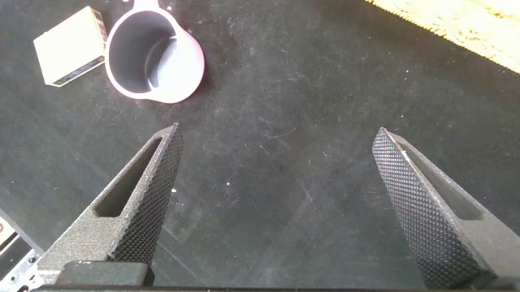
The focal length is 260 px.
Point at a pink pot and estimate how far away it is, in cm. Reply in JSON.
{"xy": [154, 56], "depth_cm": 30.8}
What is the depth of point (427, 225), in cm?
7.9
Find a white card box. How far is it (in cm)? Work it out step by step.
Pixel: (72, 46)
Endpoints: (58, 23), (85, 71)
Span in the image = √((85 − 58)² + (71 − 23)²) = 55 px
Actual span ≈ 6.7 cm
Depth = focal length × actual span / span in the image = 260 × 6.7 / 55 = 31.7 cm
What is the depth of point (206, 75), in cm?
29.1
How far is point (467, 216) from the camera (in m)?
0.07
